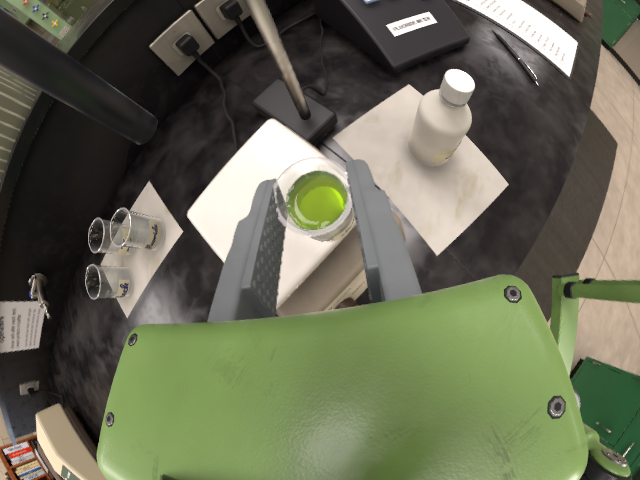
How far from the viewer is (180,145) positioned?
1.136ft

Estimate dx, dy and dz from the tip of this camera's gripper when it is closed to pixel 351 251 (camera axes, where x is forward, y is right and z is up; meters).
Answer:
(0.070, 0.029, -0.046)

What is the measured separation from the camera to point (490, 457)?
0.070ft

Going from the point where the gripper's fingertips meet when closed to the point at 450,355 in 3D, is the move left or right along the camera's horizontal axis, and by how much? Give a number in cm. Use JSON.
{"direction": "right", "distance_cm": 2.5}

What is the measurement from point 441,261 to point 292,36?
425mm

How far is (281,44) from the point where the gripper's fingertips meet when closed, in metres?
0.132

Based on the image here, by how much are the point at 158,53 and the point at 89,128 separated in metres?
0.156

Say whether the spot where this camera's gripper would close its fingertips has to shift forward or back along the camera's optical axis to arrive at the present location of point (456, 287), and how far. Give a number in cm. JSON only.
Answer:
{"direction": "back", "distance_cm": 9.4}

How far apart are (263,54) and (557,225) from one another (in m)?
1.621

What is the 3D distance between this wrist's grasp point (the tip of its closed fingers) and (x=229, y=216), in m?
0.092

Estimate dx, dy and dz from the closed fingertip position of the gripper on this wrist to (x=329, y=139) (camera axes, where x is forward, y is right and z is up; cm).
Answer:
(16.0, 1.5, 9.0)

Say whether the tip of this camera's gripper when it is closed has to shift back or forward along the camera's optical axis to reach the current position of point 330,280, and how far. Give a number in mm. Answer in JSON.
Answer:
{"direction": "forward", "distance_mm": 71}

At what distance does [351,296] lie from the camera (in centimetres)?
24.4

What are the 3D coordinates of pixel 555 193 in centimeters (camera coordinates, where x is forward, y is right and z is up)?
(23.9, 32.5, 6.4)

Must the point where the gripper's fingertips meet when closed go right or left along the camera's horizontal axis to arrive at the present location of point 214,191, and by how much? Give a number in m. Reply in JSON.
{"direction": "left", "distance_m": 0.088}

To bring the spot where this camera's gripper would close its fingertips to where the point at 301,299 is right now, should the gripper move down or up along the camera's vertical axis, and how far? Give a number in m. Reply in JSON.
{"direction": "down", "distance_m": 0.088}

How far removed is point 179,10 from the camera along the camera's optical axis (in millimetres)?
220

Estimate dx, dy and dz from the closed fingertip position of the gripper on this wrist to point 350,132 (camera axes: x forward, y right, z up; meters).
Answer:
(0.156, 0.041, 0.099)

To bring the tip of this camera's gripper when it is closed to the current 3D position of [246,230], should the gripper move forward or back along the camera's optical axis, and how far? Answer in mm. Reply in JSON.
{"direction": "back", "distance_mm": 44}

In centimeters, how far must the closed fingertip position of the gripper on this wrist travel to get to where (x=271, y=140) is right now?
8.3
